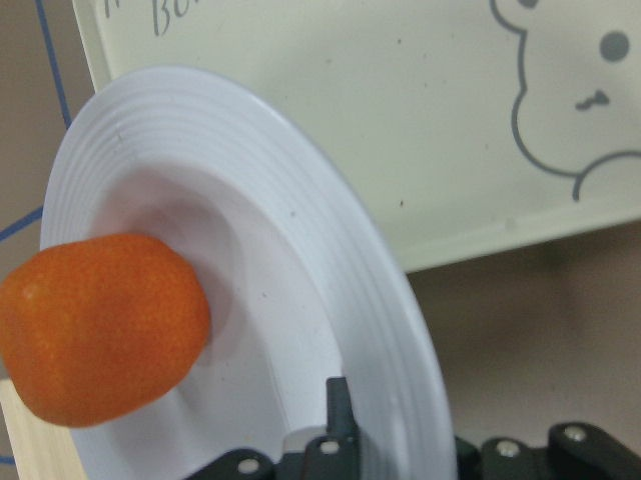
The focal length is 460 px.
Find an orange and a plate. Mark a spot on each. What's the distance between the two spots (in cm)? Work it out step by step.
Orange: pixel (105, 314), depth ≈ 15.9 cm
Plate: pixel (176, 157), depth ≈ 14.5 cm
Difference in the image plane ≈ 5.9 cm
Depth difference = 15.9 - 14.5 = 1.4 cm
Total distance = sqrt(difference in the image plane^2 + depth difference^2) = sqrt(5.9^2 + 1.4^2) = 6.1 cm
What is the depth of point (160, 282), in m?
0.173
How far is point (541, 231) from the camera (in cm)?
18.7
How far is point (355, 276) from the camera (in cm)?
11.3
